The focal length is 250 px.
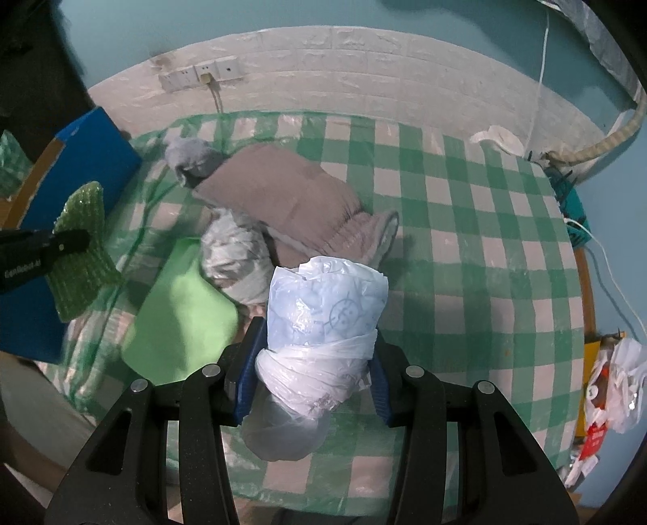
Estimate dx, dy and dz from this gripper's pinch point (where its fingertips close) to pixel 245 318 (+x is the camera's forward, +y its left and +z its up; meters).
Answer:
(0.027, 0.045, -0.001)

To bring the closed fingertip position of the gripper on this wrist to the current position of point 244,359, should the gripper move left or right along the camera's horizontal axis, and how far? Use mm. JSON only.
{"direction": "left", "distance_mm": 26}

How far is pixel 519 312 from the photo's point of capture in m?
0.180

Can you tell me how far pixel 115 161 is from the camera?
8.83 inches

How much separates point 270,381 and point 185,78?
950 millimetres

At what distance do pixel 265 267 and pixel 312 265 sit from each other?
0.272ft

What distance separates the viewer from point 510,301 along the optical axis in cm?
18.7

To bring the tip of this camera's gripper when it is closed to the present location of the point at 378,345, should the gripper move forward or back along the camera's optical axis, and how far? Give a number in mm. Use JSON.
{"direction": "back", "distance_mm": 35}

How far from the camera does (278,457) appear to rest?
0.290ft

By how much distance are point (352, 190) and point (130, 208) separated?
0.256 meters

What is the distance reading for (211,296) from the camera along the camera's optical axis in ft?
0.479

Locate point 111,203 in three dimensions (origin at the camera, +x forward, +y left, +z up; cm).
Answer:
(23.9, 26.2, 7.6)

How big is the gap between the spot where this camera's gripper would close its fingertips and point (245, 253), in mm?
70

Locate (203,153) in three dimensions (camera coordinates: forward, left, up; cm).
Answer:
(22.8, 11.6, 11.4)

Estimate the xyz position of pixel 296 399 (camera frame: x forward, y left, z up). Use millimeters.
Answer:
(80, 6, -50)

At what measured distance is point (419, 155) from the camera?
25.6 cm

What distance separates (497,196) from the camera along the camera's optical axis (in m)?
0.234

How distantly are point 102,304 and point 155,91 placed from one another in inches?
35.94

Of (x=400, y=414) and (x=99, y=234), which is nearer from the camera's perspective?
(x=400, y=414)

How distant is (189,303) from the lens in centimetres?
14.5

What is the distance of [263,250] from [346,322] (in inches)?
4.07

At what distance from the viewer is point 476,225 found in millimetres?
226

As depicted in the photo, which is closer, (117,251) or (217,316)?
(217,316)

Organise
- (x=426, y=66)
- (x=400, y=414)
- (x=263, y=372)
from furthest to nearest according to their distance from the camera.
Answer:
(x=426, y=66) > (x=263, y=372) > (x=400, y=414)

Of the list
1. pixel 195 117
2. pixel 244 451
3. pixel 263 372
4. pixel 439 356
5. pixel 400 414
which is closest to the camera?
pixel 400 414

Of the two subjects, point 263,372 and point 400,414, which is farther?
point 263,372

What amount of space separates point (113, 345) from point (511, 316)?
39.0 cm
